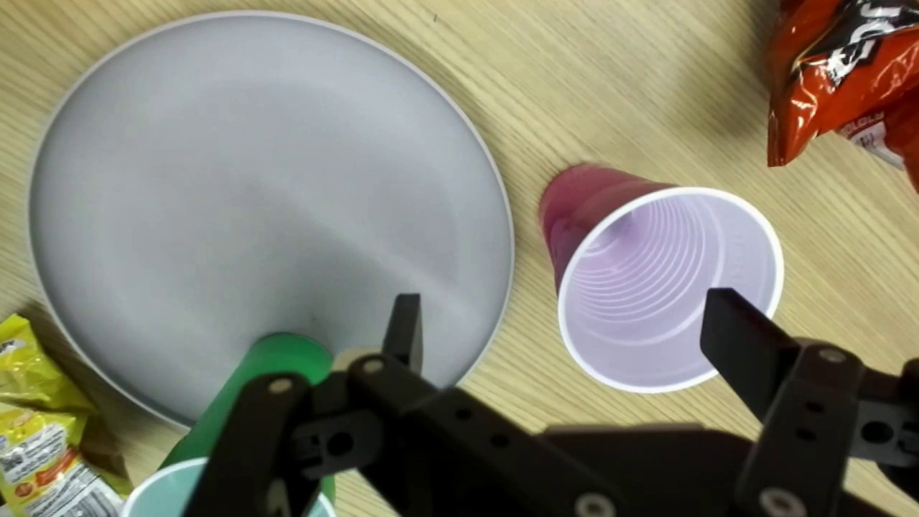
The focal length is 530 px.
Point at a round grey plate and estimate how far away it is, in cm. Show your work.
Location: (266, 192)
Opposite edges: (31, 245), (497, 174)
Apparent size = sqrt((497 - 31)^2 + (245 - 174)^2) = 471 px
Physical size: about 26.1 cm
Distance = focal length * physical size / apparent size = 530 * 26.1 / 471 = 29.4 cm
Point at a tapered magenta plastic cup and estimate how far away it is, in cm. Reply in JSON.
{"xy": [652, 241], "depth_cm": 28.7}
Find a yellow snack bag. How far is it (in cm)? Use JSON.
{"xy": [52, 485], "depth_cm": 28.8}
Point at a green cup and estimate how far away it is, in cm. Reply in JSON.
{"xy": [282, 352], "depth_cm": 30.2}
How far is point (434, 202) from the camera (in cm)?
30.1
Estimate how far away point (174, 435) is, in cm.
35.9
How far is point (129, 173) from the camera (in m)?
0.284
